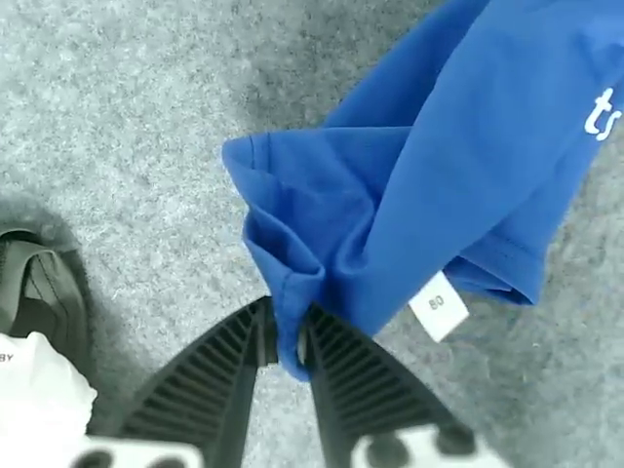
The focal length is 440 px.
Compute the depth of point (159,228) in camera coordinates. Use mm. Leave out the unit. 218
Looking at this photo, would you say point (49,95) is nearer to the camera than point (117,338)? Yes or no? Yes
Quick one: depth of point (468,343) in mm? Leave out the unit. 226
Tell me the distance from the camera to point (149,159). Use mm. Leave out the unit. 209
distance camera point (297,77)
Use mm. Leave out the unit. 196
depth from camera for point (360,23)
Use mm. Leave out the unit. 189
dist point (159,228) to point (49,95) in mm? Leave out the unit. 78
Length of the straight line joining point (149,159) and point (297,77) in mm? Leave out the unit. 79
